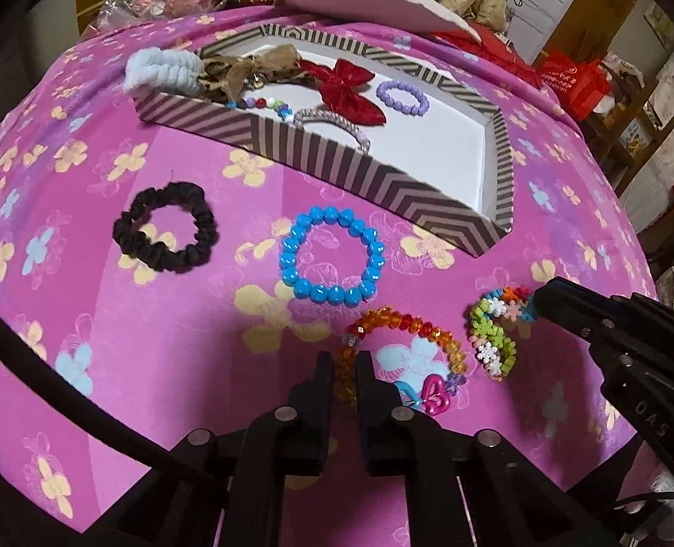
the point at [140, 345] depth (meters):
0.120
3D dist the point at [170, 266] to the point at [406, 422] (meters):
0.138
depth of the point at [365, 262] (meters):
0.166
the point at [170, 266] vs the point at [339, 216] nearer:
point at [170, 266]
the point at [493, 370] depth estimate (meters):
0.145
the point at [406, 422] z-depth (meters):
0.071
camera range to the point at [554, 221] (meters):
0.241
